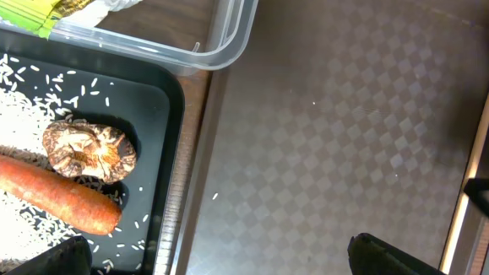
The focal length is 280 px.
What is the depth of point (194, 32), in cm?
22.0
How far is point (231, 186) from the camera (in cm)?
23.9
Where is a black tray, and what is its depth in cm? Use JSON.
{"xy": [144, 110], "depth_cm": 22.0}
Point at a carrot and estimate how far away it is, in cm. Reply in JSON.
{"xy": [77, 203], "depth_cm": 18.9}
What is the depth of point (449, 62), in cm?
26.3
